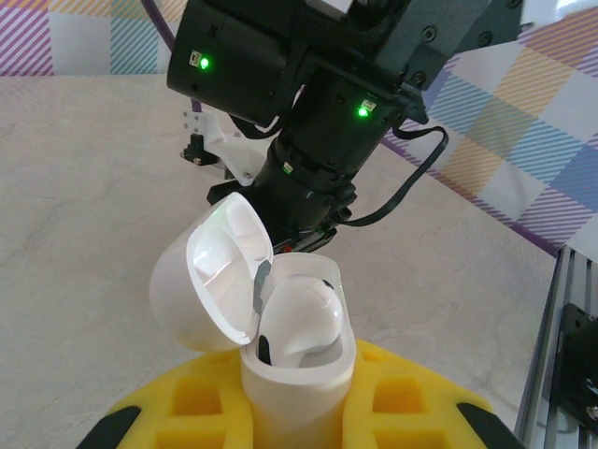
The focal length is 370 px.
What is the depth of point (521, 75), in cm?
63.8
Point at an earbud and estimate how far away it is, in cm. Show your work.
Pixel: (302, 317)
Edges: (261, 316), (341, 328)
Apparent size = √((341 − 261)² + (328 − 316)²) = 81 px
True size ≈ 1.4 cm
Depth = focal length × true size / apparent size = 370 × 1.4 / 81 = 6.4 cm
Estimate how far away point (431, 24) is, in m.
0.15
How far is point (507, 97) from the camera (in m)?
0.66
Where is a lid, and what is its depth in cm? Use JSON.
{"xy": [190, 298], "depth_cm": 5.6}
